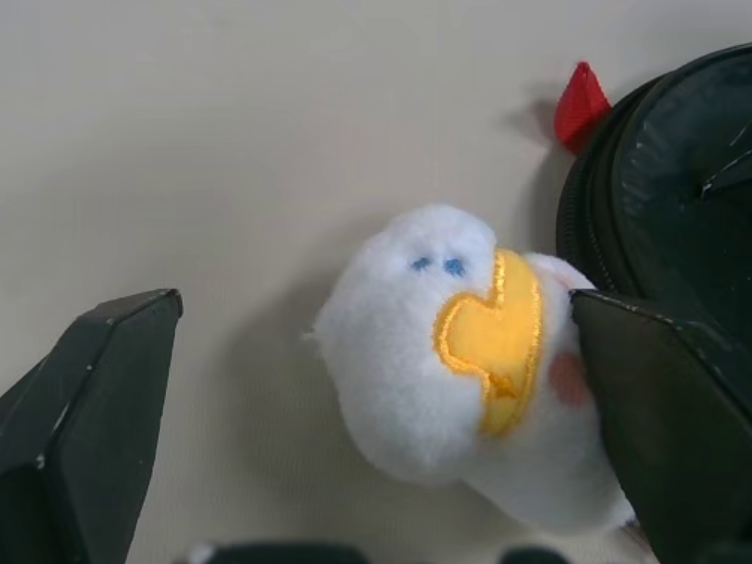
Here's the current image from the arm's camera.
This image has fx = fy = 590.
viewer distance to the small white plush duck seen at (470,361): 9.6 centimetres.
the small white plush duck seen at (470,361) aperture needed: 4.2 centimetres.
